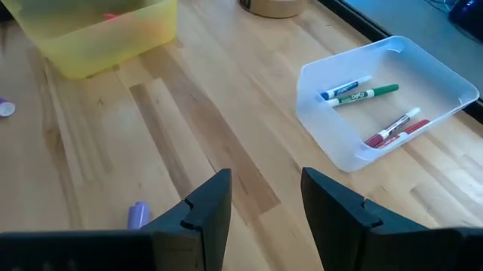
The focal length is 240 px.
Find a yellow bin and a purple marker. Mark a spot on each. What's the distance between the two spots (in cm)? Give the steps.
Yellow bin: pixel (89, 33), depth ≈ 28.7 cm
Purple marker: pixel (138, 214), depth ≈ 22.0 cm
Offset in the image plane ≈ 21.4 cm
Depth offset = 28.7 - 22.0 = 6.7 cm
Total distance = √(offset in the image plane² + depth offset²) = √(21.4² + 6.7²) = 22.4 cm
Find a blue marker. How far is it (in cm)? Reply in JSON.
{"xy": [343, 89], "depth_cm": 34.0}
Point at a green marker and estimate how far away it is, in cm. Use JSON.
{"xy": [385, 89], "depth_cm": 34.7}
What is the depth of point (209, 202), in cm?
7.1
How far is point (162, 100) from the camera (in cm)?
31.8
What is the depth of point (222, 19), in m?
0.43
